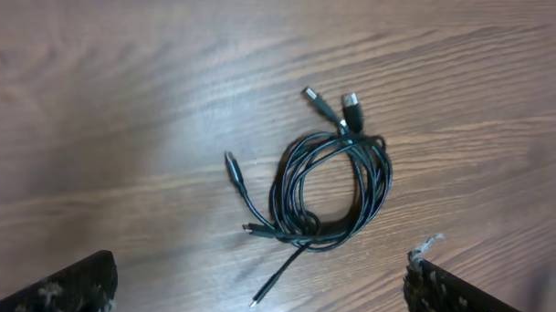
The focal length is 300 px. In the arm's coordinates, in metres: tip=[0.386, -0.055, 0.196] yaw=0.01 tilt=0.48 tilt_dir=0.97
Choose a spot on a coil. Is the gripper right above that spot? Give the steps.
Coil: pixel (309, 222)
Going straight down, the gripper lands at: (203, 185)
Offset right in the picture ~ 0.110 m
Offset up in the picture ~ -0.041 m
Picture right, in the arm's axes = (cos(yaw), sin(yaw)) = (cos(0.01), sin(0.01)) = (1.000, 0.010)
Picture up, in the arm's axes = (-sin(yaw), cos(yaw)) = (-0.010, 1.000)
Move = offset right * picture right + offset up * picture up = 0.110 * (1.000, 0.010) + (-0.041) * (-0.010, 1.000) = (0.110, -0.040) m
Target = tip + move = (0.386, -0.055) + (0.110, -0.040) = (0.496, -0.095) m
Distance to move = sqrt(0.110**2 + (-0.040)**2) = 0.117 m
Lined up (within 0.02 m)? 0.117 >= 0.02, so no
